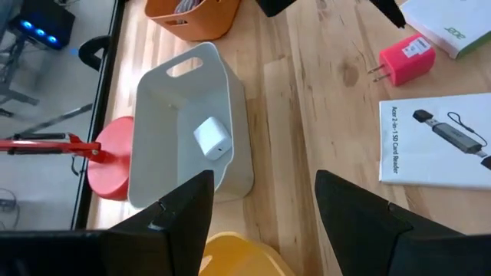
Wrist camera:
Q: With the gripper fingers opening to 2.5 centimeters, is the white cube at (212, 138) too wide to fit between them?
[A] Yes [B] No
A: A
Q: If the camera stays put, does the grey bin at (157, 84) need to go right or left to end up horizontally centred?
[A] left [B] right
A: B
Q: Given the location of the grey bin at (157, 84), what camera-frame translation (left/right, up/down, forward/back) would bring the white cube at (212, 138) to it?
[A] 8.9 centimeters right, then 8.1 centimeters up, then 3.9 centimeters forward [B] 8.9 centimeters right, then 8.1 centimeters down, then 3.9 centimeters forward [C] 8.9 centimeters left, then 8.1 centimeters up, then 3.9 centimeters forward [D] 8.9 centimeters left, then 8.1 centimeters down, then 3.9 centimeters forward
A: C
